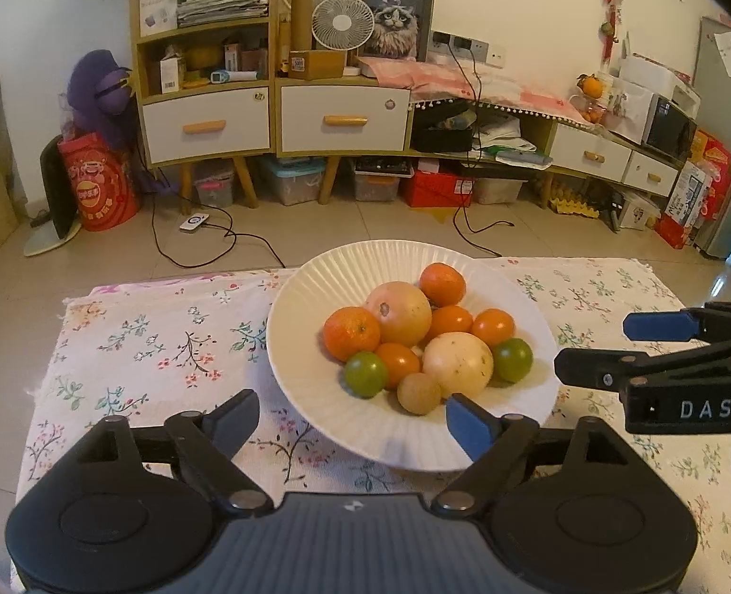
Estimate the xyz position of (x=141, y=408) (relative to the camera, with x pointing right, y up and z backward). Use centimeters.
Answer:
(-15.5, -7.6, -20.1)

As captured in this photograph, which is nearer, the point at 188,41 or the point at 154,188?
the point at 188,41

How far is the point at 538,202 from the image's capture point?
1.295 metres

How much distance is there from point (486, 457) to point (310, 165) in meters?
1.065

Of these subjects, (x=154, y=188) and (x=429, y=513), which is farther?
(x=154, y=188)

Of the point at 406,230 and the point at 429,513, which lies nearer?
the point at 429,513

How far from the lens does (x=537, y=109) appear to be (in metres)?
0.944

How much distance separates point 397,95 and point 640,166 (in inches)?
45.12

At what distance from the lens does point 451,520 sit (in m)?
0.054

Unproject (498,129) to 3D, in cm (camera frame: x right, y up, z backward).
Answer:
(44.6, 56.3, -102.8)

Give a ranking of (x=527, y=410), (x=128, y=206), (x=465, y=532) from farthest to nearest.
(x=128, y=206)
(x=527, y=410)
(x=465, y=532)

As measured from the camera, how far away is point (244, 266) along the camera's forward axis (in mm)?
836

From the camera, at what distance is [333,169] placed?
102.9 centimetres

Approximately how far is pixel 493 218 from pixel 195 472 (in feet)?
3.989

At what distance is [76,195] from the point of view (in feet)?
2.733

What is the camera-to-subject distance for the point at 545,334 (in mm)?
248

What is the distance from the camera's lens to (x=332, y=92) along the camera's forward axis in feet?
2.729

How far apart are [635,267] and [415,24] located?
1030 millimetres

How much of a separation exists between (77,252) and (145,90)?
0.546m

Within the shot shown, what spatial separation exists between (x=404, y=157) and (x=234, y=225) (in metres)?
0.564

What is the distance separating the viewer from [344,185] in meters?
1.149

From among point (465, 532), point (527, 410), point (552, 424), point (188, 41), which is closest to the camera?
point (465, 532)

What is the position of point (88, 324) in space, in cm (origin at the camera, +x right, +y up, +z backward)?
(-25.3, -2.2, -25.1)
